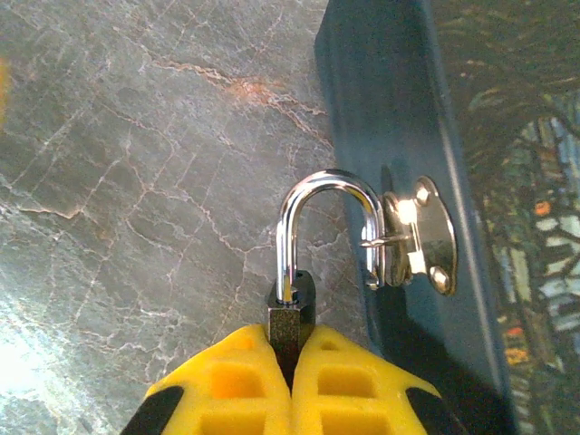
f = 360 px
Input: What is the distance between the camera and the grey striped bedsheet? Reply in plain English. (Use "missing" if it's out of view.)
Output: missing
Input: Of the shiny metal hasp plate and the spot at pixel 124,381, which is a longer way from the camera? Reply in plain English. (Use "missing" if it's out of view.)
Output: The spot at pixel 124,381 sits farther back.
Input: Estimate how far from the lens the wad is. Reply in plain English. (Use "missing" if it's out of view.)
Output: missing
